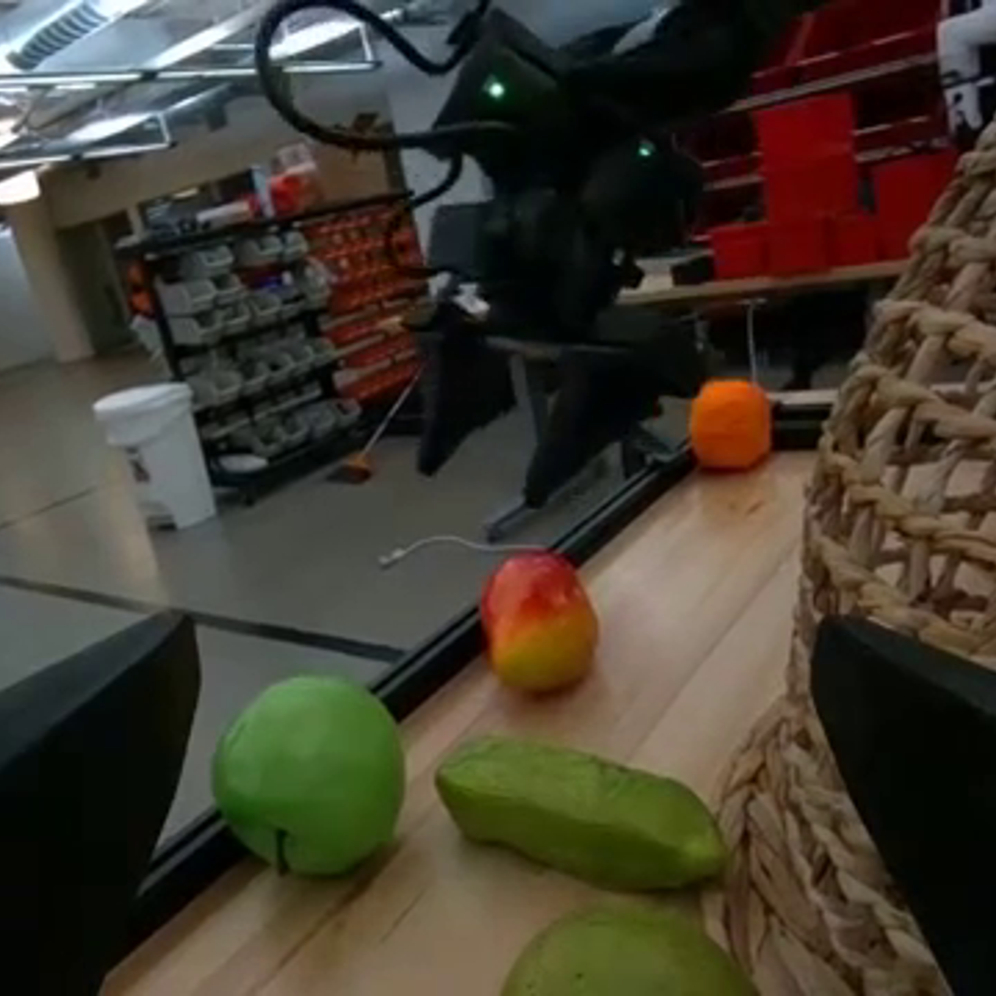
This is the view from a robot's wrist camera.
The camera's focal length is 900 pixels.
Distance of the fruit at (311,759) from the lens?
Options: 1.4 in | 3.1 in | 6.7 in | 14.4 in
14.4 in
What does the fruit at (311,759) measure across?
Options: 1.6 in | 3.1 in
3.1 in
